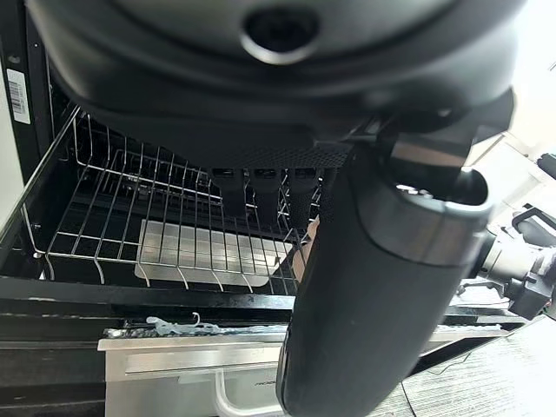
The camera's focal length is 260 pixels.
If you stretched a string from the surface at (349, 390) straight to the surface at (294, 128), how long would it be, in inches? Tell me briefly. Answer: Around 3 inches.
If you stretched a string from the surface at (453, 182) straight to the surface at (188, 344), how long would it be, in inches? Tell me briefly. Answer: Around 9 inches.
If you stretched a string from the surface at (355, 129) straight to the surface at (280, 171), how long would it be, in inches? Tell me briefly. Answer: Around 3 inches.
Is the separation between the surface at (355, 129) and the camera under 2 inches? (yes/no) Answer: No
